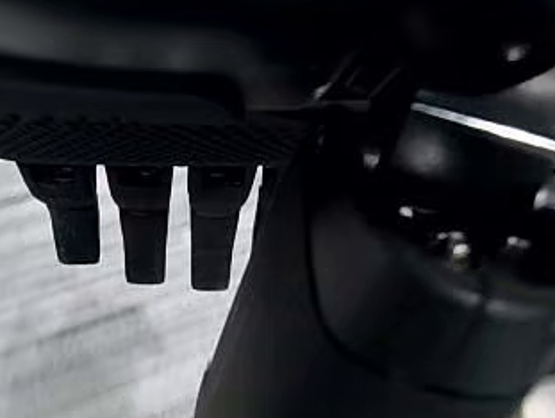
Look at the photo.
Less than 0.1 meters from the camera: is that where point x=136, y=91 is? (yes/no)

Yes

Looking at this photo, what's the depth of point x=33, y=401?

0.493 meters

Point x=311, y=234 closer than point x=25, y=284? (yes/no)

Yes

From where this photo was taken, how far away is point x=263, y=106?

0.059 meters

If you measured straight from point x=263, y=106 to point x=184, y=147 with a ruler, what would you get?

0.022 meters

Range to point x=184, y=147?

0.077 meters

